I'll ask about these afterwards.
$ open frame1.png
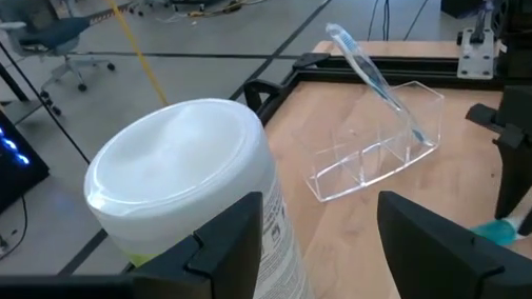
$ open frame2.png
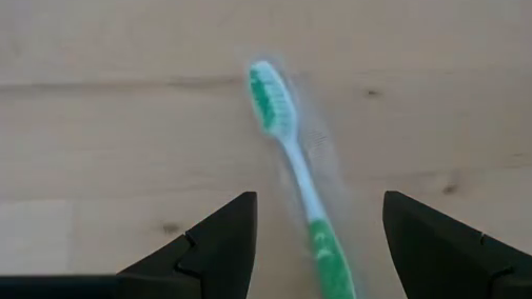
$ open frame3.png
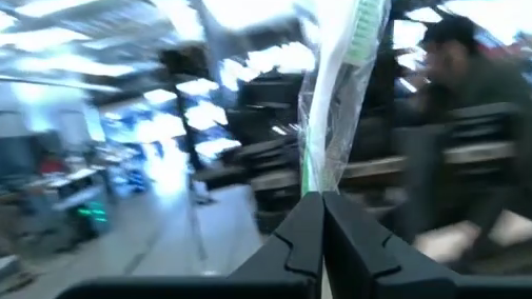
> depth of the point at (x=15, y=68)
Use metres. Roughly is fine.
4.3 m
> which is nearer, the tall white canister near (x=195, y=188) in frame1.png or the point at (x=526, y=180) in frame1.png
the tall white canister near (x=195, y=188) in frame1.png
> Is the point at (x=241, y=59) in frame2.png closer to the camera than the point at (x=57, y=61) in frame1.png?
yes
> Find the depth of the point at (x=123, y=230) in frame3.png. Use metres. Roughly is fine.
4.2 m
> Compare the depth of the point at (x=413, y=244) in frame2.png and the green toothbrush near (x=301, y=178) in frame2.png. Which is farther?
the green toothbrush near (x=301, y=178) in frame2.png
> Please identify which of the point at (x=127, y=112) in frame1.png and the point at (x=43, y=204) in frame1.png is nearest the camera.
the point at (x=43, y=204) in frame1.png
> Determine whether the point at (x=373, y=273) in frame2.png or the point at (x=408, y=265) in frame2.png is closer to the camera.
the point at (x=408, y=265) in frame2.png
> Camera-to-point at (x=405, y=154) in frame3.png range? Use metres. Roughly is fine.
0.2 m
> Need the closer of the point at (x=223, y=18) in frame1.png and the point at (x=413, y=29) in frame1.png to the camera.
the point at (x=413, y=29) in frame1.png
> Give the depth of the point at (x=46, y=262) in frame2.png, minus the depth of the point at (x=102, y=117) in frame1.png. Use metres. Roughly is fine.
-2.5 m
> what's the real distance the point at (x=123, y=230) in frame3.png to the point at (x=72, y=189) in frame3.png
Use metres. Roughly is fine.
0.8 m
